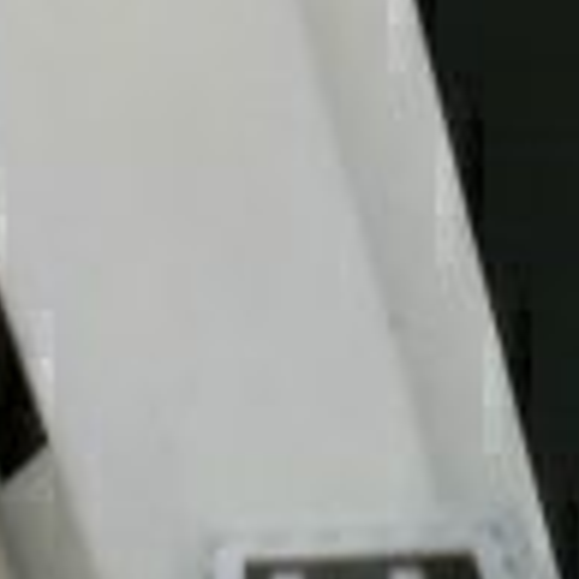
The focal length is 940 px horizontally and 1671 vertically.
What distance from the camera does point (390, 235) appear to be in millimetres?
155

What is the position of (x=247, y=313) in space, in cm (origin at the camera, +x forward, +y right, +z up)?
(8.4, -0.4, -0.1)

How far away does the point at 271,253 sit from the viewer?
0.084m

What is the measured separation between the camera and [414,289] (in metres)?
0.156

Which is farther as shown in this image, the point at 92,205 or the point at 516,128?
the point at 516,128

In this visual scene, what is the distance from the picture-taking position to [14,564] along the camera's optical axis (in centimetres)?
18.3

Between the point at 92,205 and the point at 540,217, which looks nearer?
the point at 92,205

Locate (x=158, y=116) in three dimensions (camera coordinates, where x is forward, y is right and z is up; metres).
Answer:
(0.082, -0.011, 0.008)

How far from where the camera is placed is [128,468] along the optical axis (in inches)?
3.34

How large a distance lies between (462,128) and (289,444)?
0.358 ft

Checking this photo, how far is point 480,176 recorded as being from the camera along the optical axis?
187 mm

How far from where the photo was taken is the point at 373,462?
86 mm

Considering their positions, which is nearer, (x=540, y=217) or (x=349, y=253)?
(x=349, y=253)

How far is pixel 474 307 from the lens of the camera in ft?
0.514

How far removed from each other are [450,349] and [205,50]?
0.085m

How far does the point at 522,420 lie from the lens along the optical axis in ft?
0.633

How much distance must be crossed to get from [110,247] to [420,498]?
1.22 inches

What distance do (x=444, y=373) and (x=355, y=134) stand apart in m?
0.027

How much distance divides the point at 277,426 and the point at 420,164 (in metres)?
0.074

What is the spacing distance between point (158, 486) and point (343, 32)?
0.252ft

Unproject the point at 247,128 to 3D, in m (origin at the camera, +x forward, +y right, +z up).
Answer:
(0.082, -0.004, 0.008)
